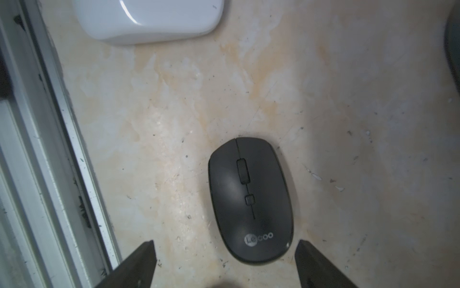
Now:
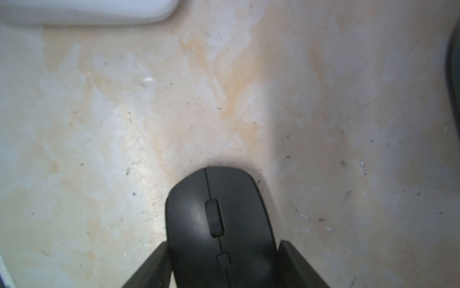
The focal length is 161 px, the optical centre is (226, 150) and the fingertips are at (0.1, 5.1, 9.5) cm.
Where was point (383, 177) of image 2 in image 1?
[389, 144]
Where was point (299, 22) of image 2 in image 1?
[308, 23]
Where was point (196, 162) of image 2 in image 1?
[230, 133]
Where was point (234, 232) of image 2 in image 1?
[257, 182]
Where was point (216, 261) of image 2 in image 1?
[245, 200]
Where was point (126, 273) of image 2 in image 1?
[180, 215]
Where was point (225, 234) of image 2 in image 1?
[251, 182]
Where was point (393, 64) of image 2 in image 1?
[392, 48]
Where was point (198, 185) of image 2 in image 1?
[231, 149]
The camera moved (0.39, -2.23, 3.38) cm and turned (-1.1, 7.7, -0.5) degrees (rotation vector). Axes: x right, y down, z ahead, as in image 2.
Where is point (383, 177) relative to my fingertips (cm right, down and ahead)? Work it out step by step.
Match in image 1: (389, 144)
Lens distortion: small
Corrected for the turn = (389, 144) rotated by (1.1, -7.7, 0.5) degrees = (350, 143)
Shift in y = 143 − 177 = -34 px
Pixels from centre = 143 − 150 = -7 px
Depth = (focal length × move down − pixels from centre × move ahead) / shift = (161 × (-2.23) − (-7) × 3.38) / (-34) = (-359.03 − (-23.66)) / (-34) = -335.37 / (-34) = 9.9 cm
Right of the camera ≈ 9.6 cm
Down from the camera ≈ 1.5 cm
Offset = (right, down, depth) − fingertips = (9.6, 1.5, 9.9) − (0.1, 5.1, 9.5) = (9.5, -3.6, 0.4) cm
Is that point where the fingertips would close? no
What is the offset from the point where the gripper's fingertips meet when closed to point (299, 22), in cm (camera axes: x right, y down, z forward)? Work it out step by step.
Match in image 1: (308, 23)
Lens distortion: small
Corrected for the turn = (308, 23) rotated by (1.1, -7.7, 0.5) degrees = (284, 26)
Shift in x = 284 − 299 = -15 px
Pixels from centre = 284 − 226 = 58 px
Depth = (focal length × move right − pixels from centre × move ahead) / shift = (161 × 0.39 − 58 × 3.38) / (-15) = (62.79 − 196.04) / (-15) = -133.25 / (-15) = 8.9 cm
Right of the camera ≈ 4.0 cm
Down from the camera ≈ -6.6 cm
Offset = (right, down, depth) − fingertips = (4.0, -6.6, 8.9) − (0.1, 5.1, 9.5) = (3.9, -11.7, -0.6) cm
Is that point where the fingertips would close? no
